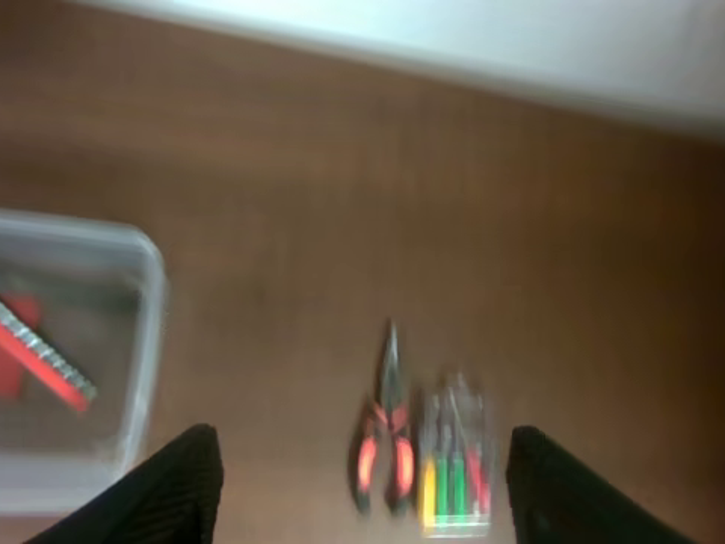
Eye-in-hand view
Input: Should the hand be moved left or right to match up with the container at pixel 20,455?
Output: Left
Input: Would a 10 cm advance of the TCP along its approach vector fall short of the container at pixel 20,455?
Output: Yes
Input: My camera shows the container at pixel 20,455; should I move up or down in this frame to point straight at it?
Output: Down
